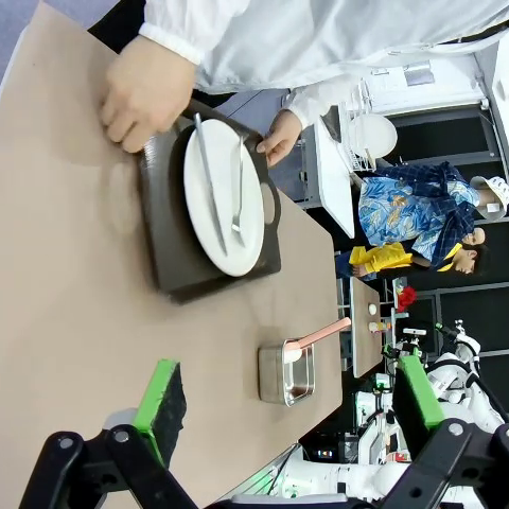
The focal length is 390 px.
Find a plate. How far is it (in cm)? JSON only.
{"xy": [237, 262], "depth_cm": 57.9}
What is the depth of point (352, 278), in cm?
220.9
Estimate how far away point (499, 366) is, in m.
4.079
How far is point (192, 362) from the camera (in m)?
0.501
